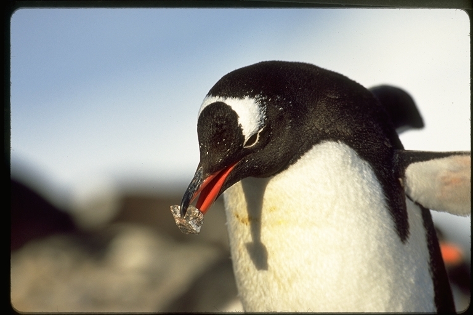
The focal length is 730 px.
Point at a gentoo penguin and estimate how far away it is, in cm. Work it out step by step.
Pixel: (323, 194)
Edges: (209, 91), (453, 310)
Apparent size = sqrt((453 - 209)**2 + (310 - 91)**2) = 328 px
Actual size ~ 30.0 cm
Distance from the camera = focal length * actual size / apparent size = 730 * 30.0 / 328 = 66.8 cm
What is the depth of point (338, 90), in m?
0.68
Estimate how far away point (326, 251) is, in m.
0.66
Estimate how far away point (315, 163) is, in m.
0.66
